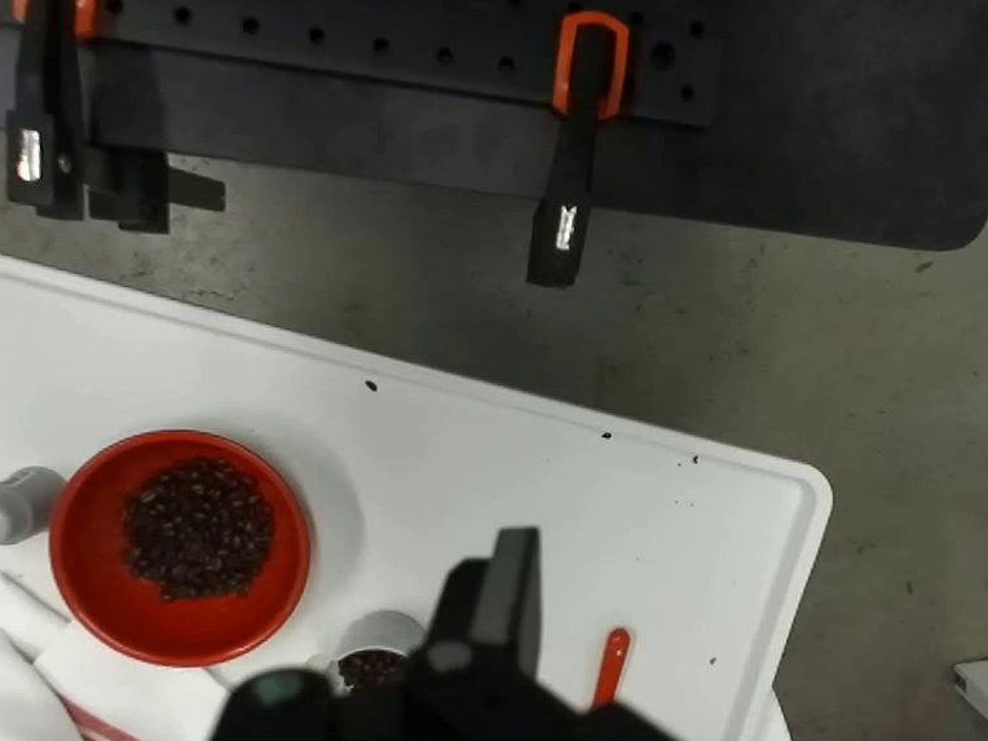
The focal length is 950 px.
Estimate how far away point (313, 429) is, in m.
0.68
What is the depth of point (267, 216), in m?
1.39
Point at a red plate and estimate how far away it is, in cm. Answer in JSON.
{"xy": [192, 633], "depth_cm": 68.0}
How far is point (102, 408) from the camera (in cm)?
66.4
